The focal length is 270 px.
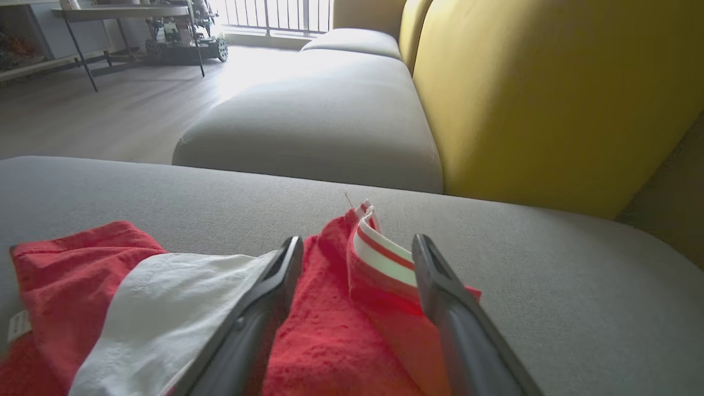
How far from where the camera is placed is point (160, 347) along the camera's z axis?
0.15 metres

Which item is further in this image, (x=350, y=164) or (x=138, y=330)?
(x=350, y=164)

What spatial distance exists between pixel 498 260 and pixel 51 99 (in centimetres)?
247.3

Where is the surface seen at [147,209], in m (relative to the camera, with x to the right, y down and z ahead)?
(-0.226, 0.013, 0.298)

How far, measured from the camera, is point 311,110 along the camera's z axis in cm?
63.8

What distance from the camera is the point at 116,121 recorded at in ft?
4.48

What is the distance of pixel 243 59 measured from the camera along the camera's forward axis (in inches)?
102.98

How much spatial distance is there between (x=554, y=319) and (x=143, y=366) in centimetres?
30.4

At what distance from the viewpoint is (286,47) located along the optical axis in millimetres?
3151

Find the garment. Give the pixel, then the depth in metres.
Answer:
[330,330], 0.176 metres

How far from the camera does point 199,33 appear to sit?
240.6 centimetres

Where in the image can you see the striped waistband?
(385, 258)

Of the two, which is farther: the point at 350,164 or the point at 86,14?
the point at 86,14

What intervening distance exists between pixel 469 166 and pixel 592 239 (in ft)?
0.69

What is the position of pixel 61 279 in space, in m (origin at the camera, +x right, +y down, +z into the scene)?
(-0.206, 0.058, 0.183)

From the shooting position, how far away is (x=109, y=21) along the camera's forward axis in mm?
2066

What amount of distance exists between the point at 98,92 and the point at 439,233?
2.34 metres

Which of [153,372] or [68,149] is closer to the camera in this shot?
[153,372]

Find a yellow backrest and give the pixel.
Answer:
(550, 99)

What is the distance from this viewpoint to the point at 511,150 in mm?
433
